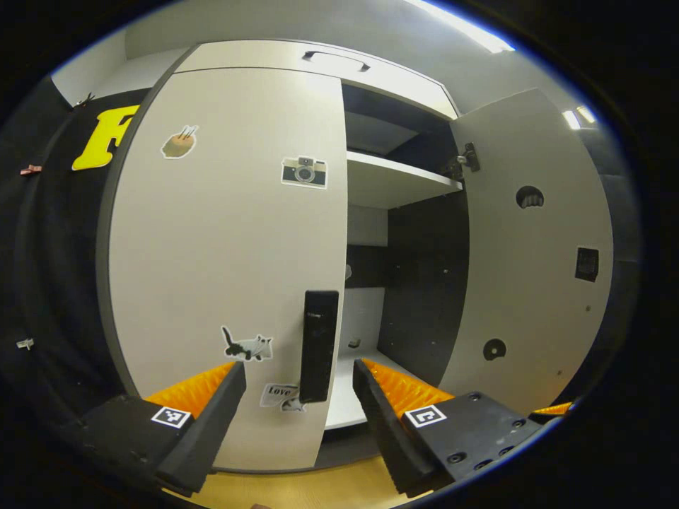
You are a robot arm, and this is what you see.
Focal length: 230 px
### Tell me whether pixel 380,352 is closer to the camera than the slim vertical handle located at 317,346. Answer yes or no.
No

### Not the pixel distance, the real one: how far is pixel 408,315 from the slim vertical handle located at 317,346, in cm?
Best guess: 36.8 centimetres.

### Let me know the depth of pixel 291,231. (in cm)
About 21.7 centimetres.

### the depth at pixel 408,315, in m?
Roughly 0.505 metres from the viewpoint.

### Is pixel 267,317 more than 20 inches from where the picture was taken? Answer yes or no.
No

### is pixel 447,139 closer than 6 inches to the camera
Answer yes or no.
No

